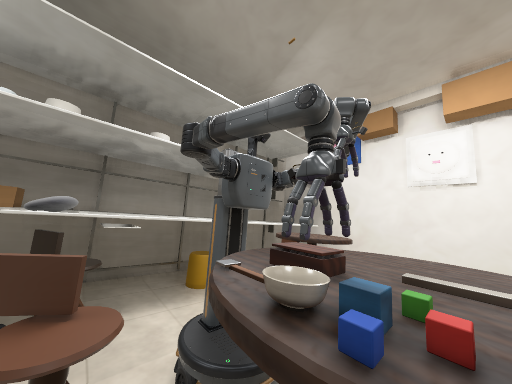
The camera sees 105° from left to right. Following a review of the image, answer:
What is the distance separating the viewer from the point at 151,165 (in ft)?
9.40

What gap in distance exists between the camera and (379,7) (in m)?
1.87

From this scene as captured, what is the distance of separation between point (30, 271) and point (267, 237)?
12.875 feet

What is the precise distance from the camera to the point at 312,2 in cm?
186.7

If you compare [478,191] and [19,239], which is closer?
[19,239]

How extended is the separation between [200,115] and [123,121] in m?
1.05

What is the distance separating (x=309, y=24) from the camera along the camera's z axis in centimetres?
207.7

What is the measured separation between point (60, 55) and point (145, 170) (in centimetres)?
142.4

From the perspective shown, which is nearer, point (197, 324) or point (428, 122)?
point (197, 324)

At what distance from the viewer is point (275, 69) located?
107.49 inches

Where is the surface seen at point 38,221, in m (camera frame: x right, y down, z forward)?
(-2.374, 0.322, 2.132)

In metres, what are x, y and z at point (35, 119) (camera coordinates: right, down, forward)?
(-1.767, -0.581, 1.565)

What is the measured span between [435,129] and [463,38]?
1.17 m

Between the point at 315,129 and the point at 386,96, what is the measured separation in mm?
3614

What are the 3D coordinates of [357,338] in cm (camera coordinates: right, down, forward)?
(9.8, 14.1, 18.8)

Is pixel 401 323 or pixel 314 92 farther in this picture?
pixel 314 92

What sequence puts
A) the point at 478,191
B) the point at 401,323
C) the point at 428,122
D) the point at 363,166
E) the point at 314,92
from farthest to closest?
1. the point at 363,166
2. the point at 428,122
3. the point at 478,191
4. the point at 314,92
5. the point at 401,323

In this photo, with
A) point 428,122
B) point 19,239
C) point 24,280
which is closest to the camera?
point 24,280

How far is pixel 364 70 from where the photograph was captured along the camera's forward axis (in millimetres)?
2641

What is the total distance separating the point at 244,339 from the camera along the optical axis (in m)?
0.24

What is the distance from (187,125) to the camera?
647 mm

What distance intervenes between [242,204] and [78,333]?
79.3 cm

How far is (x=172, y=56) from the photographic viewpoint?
2626 millimetres
